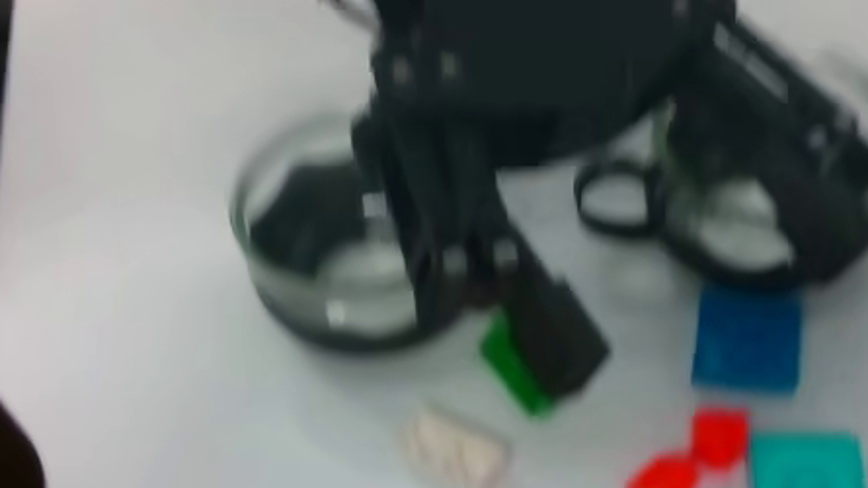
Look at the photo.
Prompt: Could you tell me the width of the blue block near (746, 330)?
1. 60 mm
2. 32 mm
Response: 2

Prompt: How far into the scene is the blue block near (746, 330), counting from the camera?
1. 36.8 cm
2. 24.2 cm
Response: 1

